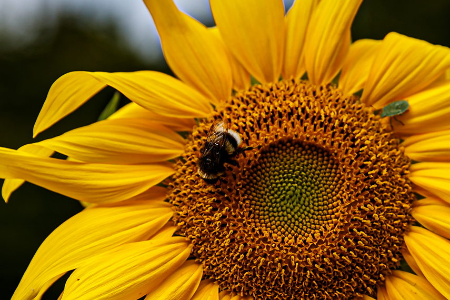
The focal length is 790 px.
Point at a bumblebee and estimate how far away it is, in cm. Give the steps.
Pixel: (218, 151)
Endpoints: (205, 181), (226, 123)
Size in the image = sqrt((226 - 205)**2 + (181 - 123)**2) = 62 px
Physical size ~ 1.8 cm
Depth = focal length * physical size / size in the image = 790 * 1.8 / 62 = 22.9 cm
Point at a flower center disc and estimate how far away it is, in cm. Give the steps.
Pixel: (297, 199)
Endpoints: (179, 233), (409, 161)
Size in the image = sqrt((409 - 179)**2 + (233 - 161)**2) = 241 px
Physical size ~ 7.1 cm
Depth = focal length * physical size / size in the image = 790 * 7.1 / 241 = 23.3 cm
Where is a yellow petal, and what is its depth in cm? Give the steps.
Pixel: (127, 83)
Endpoints: (47, 96), (200, 94)
Size in the image = sqrt((200 - 47)**2 + (96 - 94)**2) = 153 px
Physical size ~ 4.5 cm
Depth = focal length * physical size / size in the image = 790 * 4.5 / 153 = 23.2 cm
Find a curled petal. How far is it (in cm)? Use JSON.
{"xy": [87, 242], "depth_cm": 22.1}
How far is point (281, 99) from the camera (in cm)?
23.8
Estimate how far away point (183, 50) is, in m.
0.234
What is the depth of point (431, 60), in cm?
23.8
